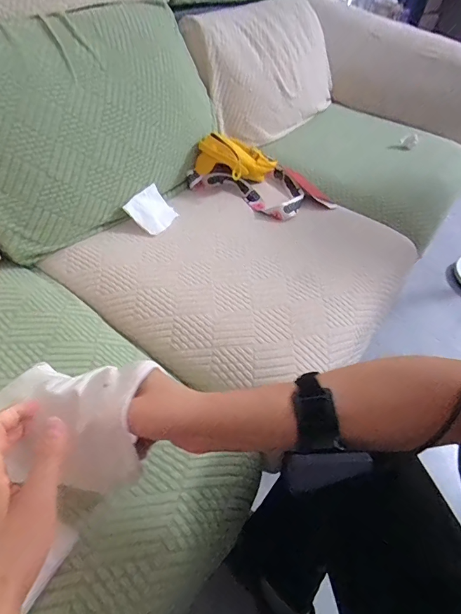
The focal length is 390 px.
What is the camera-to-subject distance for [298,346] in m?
0.599

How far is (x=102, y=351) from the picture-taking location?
583 mm

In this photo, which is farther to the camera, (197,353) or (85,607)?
(197,353)

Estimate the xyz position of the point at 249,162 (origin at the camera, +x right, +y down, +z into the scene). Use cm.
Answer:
(4.4, -33.7, 90.3)

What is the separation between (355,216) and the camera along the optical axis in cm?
95.4

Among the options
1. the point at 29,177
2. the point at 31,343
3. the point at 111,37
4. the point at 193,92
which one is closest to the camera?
the point at 31,343

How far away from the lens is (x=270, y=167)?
97.3cm

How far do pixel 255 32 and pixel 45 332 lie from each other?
41.14 inches

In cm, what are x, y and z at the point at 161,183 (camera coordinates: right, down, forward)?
(-14.7, -26.4, 82.9)

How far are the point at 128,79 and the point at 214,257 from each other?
1.284 ft

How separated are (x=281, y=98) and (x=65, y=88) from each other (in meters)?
0.691

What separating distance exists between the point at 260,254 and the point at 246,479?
1.390 feet

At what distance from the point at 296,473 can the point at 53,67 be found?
0.746m

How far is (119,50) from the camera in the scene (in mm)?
761

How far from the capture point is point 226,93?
3.412 feet

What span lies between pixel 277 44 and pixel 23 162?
0.907 m

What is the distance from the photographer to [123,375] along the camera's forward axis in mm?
374

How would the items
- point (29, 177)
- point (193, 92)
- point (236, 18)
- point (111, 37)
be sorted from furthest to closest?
point (236, 18)
point (193, 92)
point (111, 37)
point (29, 177)

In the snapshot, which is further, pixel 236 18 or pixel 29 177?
pixel 236 18

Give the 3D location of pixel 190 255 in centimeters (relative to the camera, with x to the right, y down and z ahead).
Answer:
(-7.5, -9.8, 73.5)

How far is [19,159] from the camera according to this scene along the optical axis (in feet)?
2.070

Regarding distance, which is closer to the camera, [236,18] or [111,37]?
[111,37]

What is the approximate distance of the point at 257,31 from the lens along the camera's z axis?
3.695ft
